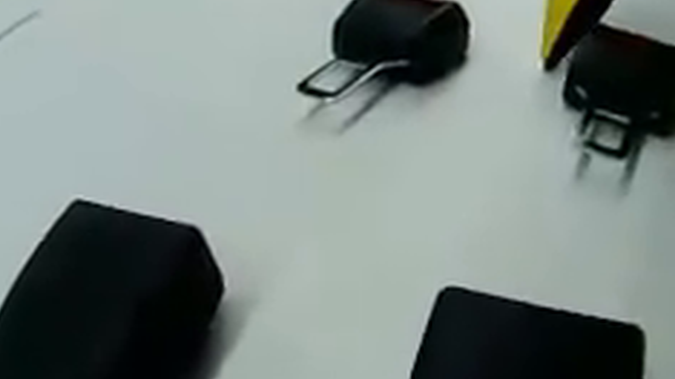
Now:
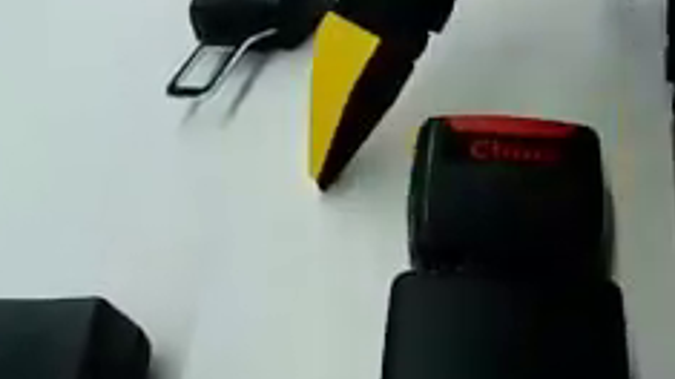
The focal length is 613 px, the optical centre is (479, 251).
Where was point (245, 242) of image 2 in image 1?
[338, 233]
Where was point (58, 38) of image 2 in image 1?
[201, 22]
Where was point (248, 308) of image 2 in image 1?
[326, 288]
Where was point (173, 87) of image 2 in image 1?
[304, 86]
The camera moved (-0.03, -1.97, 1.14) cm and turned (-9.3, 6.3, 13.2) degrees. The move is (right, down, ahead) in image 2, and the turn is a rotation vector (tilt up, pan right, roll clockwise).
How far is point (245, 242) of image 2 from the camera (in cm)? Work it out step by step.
In image 1: (338, 233)
Lens distortion: too large to triangulate
Depth by eye ~ 16.4 cm
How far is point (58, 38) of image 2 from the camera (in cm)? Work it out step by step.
In image 1: (201, 22)
Lens distortion: too large to triangulate
Depth by eye ~ 23.0 cm
